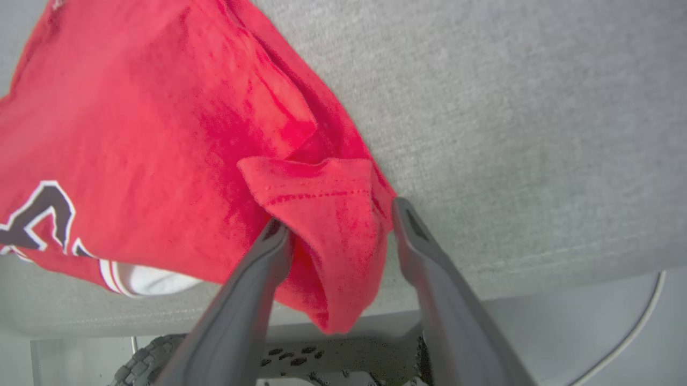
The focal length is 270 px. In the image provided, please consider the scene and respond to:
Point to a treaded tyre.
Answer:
[139, 361]

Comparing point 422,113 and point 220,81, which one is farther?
point 220,81

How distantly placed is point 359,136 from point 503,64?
0.063m

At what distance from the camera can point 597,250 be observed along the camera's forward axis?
10.1 centimetres

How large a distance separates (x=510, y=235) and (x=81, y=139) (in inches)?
9.99

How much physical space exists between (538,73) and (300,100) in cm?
9.8

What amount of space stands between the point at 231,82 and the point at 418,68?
0.093 metres

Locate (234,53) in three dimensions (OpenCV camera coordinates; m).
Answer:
(-0.055, -0.070, 0.132)

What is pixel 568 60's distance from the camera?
0.096 metres

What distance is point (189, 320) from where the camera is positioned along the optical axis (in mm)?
167

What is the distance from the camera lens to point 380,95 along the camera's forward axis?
4.50 inches

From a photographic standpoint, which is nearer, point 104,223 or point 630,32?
point 630,32

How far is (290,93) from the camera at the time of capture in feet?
0.402

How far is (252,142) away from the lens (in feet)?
0.434

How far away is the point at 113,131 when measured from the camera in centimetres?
15.7

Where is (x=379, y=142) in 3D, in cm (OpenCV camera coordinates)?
(1.6, -2.1, 11.5)

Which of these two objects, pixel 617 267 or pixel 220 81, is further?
pixel 220 81

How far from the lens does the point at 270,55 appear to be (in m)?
0.126
